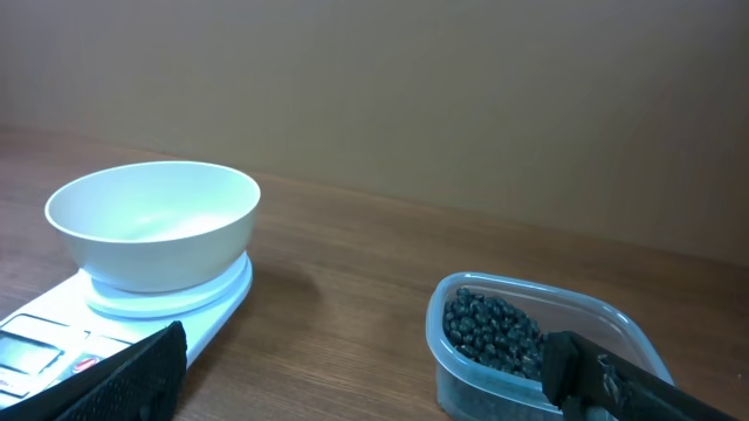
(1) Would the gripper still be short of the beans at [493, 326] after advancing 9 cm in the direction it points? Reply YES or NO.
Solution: YES
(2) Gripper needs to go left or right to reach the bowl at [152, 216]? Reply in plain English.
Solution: To bring the tool in line with the bowl at [152, 216], nudge it left.
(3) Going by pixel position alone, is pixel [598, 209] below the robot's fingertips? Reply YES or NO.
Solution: NO.
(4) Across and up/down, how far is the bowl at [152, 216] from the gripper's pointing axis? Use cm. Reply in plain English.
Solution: To center the bowl at [152, 216] on the tool axis, the gripper moves 23.1 cm left and 10.0 cm down.
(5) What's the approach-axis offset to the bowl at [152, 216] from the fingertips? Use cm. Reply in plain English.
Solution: The bowl at [152, 216] lies ahead of the gripper tips, along the gripper axis, by 28.5 cm.
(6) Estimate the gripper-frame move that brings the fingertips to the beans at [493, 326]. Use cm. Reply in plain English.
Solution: The hand-frame displacement from the fingertips to the beans at [493, 326] is 8.9 cm right, 12.3 cm down and 14.7 cm forward.
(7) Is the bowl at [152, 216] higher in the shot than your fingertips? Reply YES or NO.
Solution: YES.
